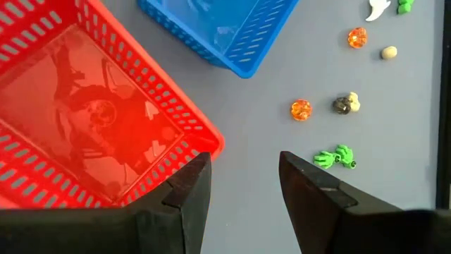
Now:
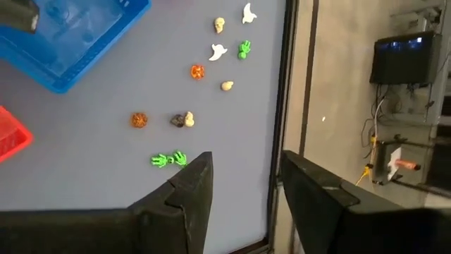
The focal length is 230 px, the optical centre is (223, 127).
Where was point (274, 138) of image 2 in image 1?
[443, 117]
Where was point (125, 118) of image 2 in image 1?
[285, 108]
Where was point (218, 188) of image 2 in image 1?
[384, 190]
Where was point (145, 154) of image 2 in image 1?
[307, 152]
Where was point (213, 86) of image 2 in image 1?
[374, 55]
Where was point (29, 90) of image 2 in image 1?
[189, 85]
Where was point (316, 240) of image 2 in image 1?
on the gripper
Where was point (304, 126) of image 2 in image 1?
hidden
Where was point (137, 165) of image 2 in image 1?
hidden
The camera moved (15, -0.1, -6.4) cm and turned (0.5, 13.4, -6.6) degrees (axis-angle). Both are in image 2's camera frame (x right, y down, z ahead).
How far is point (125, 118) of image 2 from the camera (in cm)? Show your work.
In image 1: (285, 108)
Lens distortion: small
Corrected for the turn = (285, 108) rotated by (-0.5, -13.4, 6.6) degrees = (231, 115)
Shift in x = 231 − 125 = 106 px
Pixels from centre = 231 − 223 = 8 px
Depth = (focal length × move right − pixels from centre × move ahead) ÷ shift = (230 × 15 − 8 × (-6.4)) ÷ 106 = (3450 − (-51.2)) ÷ 106 = 3501.2 ÷ 106 = 33.0 cm
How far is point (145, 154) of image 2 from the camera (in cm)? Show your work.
In image 1: (307, 152)
Lens distortion: small
Corrected for the turn = (307, 152) rotated by (-0.5, -13.4, 6.6) degrees = (247, 159)
Shift in x = 247 − 145 = 102 px
Pixels from centre = 247 − 223 = 24 px
Depth = (focal length × move right − pixels from centre × move ahead) ÷ shift = (230 × 15 − 24 × (-6.4)) ÷ 102 = (3450 − (-153.6)) ÷ 102 = 3603.6 ÷ 102 = 35.3 cm
